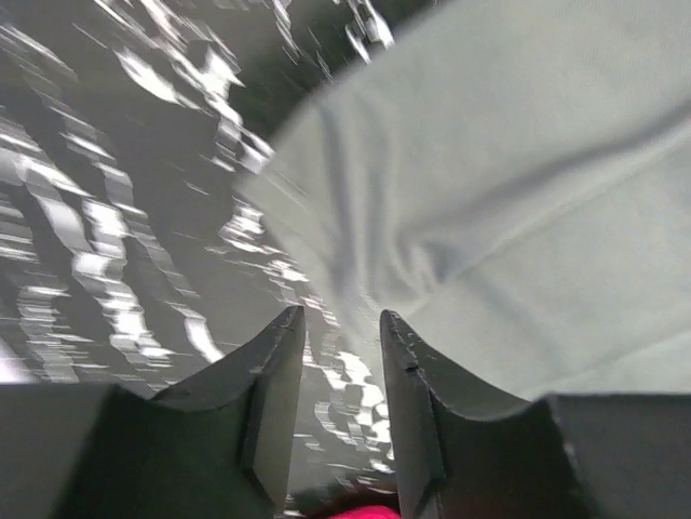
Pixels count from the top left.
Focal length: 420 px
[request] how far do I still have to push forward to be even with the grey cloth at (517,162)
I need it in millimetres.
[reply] The grey cloth at (517,162): 105 mm.
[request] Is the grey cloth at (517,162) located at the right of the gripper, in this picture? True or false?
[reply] true
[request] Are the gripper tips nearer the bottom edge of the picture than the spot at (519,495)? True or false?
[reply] False.
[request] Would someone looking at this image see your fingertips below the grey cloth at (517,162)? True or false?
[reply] True.
